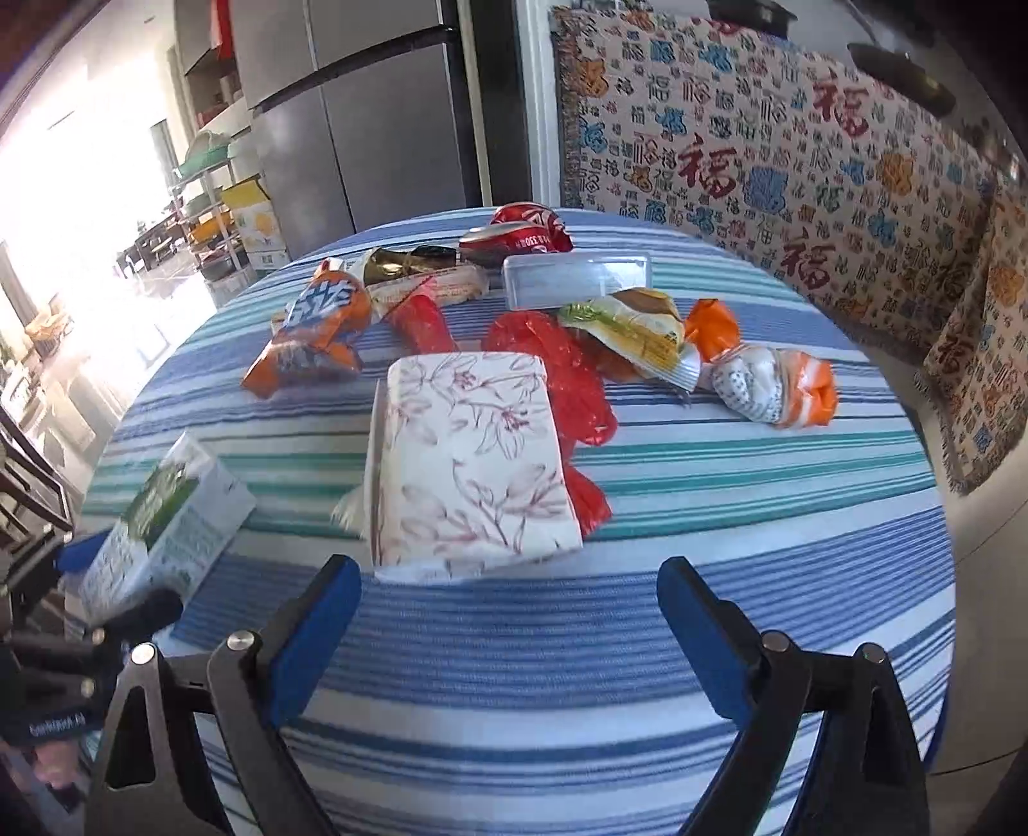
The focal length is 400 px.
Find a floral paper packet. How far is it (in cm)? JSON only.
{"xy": [466, 489], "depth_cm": 13.1}
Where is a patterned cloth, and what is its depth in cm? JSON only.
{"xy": [533, 701], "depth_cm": 12.3}
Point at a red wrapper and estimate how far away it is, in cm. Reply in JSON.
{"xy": [533, 213], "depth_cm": 25.6}
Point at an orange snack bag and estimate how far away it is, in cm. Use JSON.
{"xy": [308, 349], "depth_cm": 18.4}
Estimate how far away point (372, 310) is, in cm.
25.5
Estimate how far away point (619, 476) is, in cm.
17.8
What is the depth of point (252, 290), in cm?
35.8
